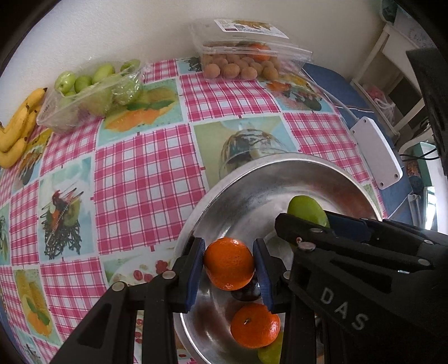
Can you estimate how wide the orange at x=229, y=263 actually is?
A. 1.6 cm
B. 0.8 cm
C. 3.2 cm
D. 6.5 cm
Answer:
C
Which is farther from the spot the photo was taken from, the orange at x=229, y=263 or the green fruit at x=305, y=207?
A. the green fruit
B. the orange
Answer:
A
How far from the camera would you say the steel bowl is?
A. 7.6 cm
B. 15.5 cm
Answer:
B
